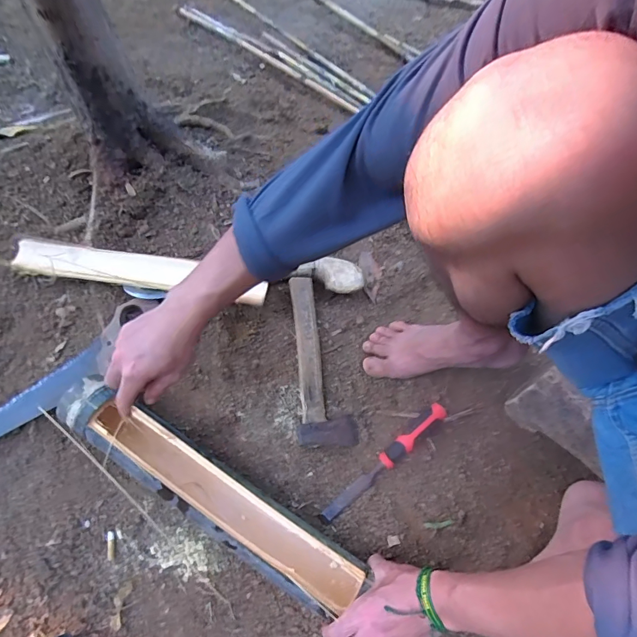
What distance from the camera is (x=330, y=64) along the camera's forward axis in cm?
111.3

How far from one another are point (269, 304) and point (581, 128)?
0.538 meters

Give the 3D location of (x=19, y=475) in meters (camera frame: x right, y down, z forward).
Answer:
(-0.431, 0.230, 0.563)

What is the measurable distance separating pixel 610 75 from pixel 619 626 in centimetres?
29.8

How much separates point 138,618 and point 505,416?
0.594m

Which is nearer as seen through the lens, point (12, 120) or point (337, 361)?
point (337, 361)

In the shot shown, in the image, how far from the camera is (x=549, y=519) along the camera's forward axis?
55.3 centimetres

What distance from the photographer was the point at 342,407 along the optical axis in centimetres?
61.7

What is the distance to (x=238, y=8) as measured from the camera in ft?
4.150

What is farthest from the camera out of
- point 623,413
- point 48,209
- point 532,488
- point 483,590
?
point 48,209

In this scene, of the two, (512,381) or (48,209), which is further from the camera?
(48,209)

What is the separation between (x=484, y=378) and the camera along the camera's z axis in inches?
26.02

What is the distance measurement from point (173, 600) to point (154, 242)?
52.9 cm

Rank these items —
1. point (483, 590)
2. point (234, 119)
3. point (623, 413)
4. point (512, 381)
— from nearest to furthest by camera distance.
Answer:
1. point (483, 590)
2. point (623, 413)
3. point (512, 381)
4. point (234, 119)

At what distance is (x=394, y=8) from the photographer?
1321mm

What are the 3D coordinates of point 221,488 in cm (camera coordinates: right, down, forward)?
(-13.9, 24.7, 55.6)

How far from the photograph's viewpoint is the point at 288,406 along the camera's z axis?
0.608 meters

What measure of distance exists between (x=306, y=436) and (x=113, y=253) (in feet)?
1.349

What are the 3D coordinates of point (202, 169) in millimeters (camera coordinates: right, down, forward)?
(-199, -245, 746)

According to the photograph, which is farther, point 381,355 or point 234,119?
point 234,119

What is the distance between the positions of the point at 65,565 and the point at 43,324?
36.0 centimetres

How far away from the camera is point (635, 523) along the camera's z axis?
1.175 feet

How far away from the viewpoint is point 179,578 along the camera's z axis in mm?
500
